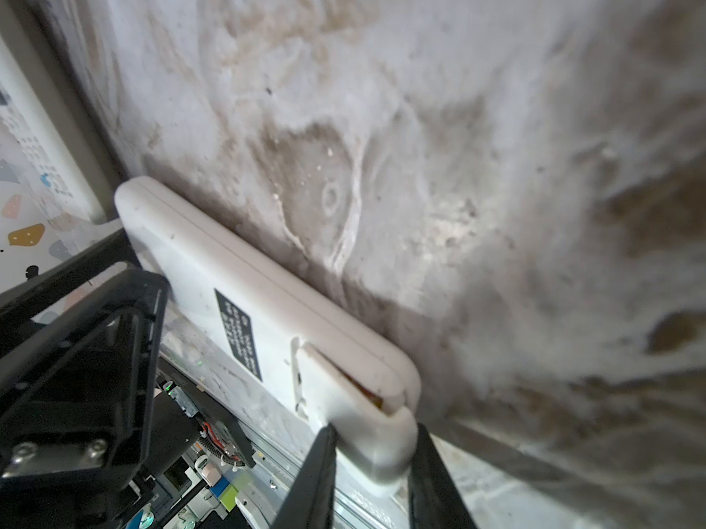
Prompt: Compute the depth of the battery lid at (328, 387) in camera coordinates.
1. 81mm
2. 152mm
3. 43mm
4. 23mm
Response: 1.

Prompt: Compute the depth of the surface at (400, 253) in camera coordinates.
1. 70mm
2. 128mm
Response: 1.

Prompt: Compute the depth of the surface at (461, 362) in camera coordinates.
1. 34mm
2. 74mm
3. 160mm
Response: 2.

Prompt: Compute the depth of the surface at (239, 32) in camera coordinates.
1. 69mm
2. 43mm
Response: 1.

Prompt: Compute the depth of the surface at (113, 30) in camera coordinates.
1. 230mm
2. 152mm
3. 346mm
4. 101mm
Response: 4.

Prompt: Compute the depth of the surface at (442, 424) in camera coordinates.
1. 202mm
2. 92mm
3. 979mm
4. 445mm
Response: 2.

